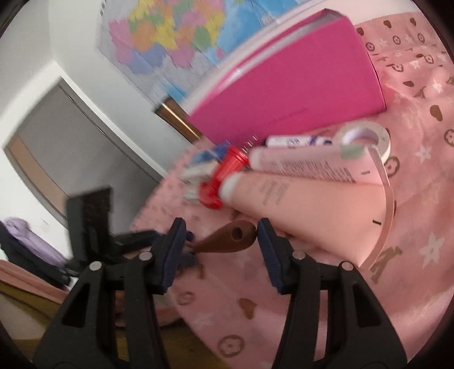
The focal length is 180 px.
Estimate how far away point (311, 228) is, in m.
0.101
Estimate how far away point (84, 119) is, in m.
1.138
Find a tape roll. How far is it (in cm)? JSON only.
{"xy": [355, 130], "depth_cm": 12.5}
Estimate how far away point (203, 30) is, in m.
0.363
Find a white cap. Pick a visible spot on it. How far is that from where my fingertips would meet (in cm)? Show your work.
Where the fingertips would meet: at (221, 226), depth ≈ 12.9 cm
White cap: at (229, 183), depth ≈ 19.1 cm
Ahead = object depth − fingertip depth = 19.1 − 12.9 = 6.2 cm
Right of the fingertips ≈ 0.9 cm
Down from the fingertips ≈ -3.0 cm
Straight-line distance = √(ahead² + right² + down²) = √(6.2² + 0.9² + (-3.0)²) = 6.9 cm
